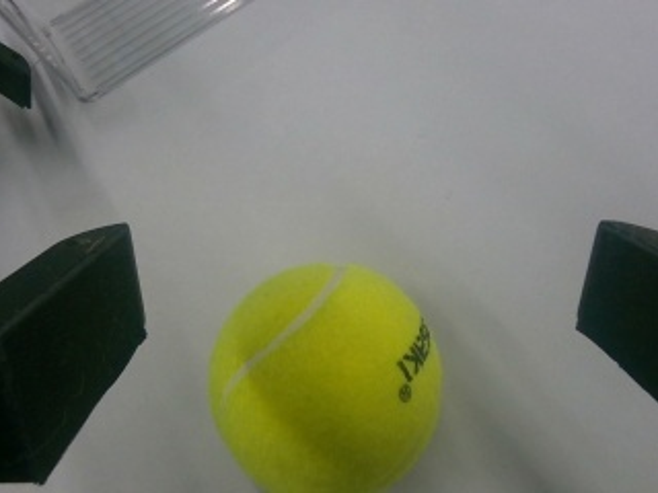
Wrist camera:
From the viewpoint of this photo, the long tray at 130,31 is 28 cm away.
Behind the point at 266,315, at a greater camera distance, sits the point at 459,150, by 8 cm.
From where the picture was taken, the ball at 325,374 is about 10 cm away.
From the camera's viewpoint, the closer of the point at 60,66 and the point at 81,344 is the point at 81,344.
